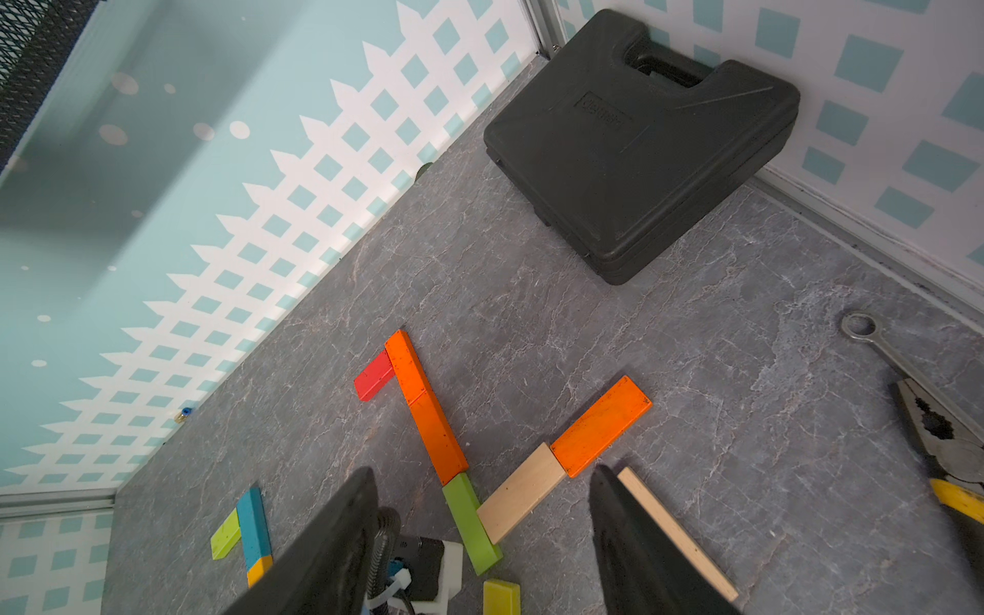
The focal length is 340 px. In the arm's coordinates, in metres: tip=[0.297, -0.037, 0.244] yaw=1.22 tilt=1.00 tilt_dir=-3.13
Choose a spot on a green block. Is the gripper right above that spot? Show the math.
Green block: pixel (471, 523)
Where the gripper would land: (626, 481)
Error right in the image ≈ -0.141 m
Error up in the image ≈ -0.034 m
Image right, in the arm's axes = (cos(yaw), sin(yaw)) = (cos(1.22), sin(1.22)) = (0.344, 0.939)
Image up, in the arm's axes = (-sin(yaw), cos(yaw)) = (-0.939, 0.344)
Move = error right × image right + error up × image up = -0.141 × (0.344, 0.939) + (-0.034) × (-0.939, 0.344) = (-0.017, -0.144) m
Goal = tip + move = (0.297, -0.037) + (-0.017, -0.144) = (0.280, -0.181) m
Length of the move = √((-0.017)² + (-0.144)²) = 0.145 m
Lined up (within 0.02 m)? 0.145 ≥ 0.02, so no
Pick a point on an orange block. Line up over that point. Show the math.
Orange block: pixel (602, 426)
Where the gripper would land: (626, 481)
Error right in the image ≈ -0.011 m
Error up in the image ≈ 0.039 m
Image right, in the arm's axes = (cos(yaw), sin(yaw)) = (cos(1.22), sin(1.22)) = (0.344, 0.939)
Image up, in the arm's axes = (-sin(yaw), cos(yaw)) = (-0.939, 0.344)
Move = error right × image right + error up × image up = -0.011 × (0.344, 0.939) + 0.039 × (-0.939, 0.344) = (-0.040, 0.003) m
Goal = tip + move = (0.297, -0.037) + (-0.040, 0.003) = (0.257, -0.034) m
Length of the move = √((-0.040)² + 0.003²) = 0.040 m
Lined up already (within 0.02 m)? 0.040 ≥ 0.02, so no
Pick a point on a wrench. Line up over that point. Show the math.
Wrench: pixel (873, 340)
Where the gripper would land: (626, 481)
Error right in the image ≈ 0.172 m
Error up in the image ≈ 0.082 m
Image right, in the arm's axes = (cos(yaw), sin(yaw)) = (cos(1.22), sin(1.22)) = (0.344, 0.939)
Image up, in the arm's axes = (-sin(yaw), cos(yaw)) = (-0.939, 0.344)
Move = error right × image right + error up × image up = 0.172 × (0.344, 0.939) + 0.082 × (-0.939, 0.344) = (-0.018, 0.190) m
Goal = tip + move = (0.297, -0.037) + (-0.018, 0.190) = (0.279, 0.153) m
Length of the move = √((-0.018)² + 0.190²) = 0.191 m
Lined up already (within 0.02 m)? 0.191 ≥ 0.02, so no
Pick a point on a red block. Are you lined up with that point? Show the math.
Red block: pixel (374, 376)
Where the gripper would land: (626, 481)
Error right in the image ≈ -0.283 m
Error up in the image ≈ 0.107 m
Image right, in the arm's axes = (cos(yaw), sin(yaw)) = (cos(1.22), sin(1.22)) = (0.344, 0.939)
Image up, in the arm's axes = (-sin(yaw), cos(yaw)) = (-0.939, 0.344)
Move = error right × image right + error up × image up = -0.283 × (0.344, 0.939) + 0.107 × (-0.939, 0.344) = (-0.198, -0.229) m
Goal = tip + move = (0.297, -0.037) + (-0.198, -0.229) = (0.099, -0.266) m
Length of the move = √((-0.198)² + (-0.229)²) = 0.303 m
Lined up (within 0.02 m)? 0.303 ≥ 0.02, so no
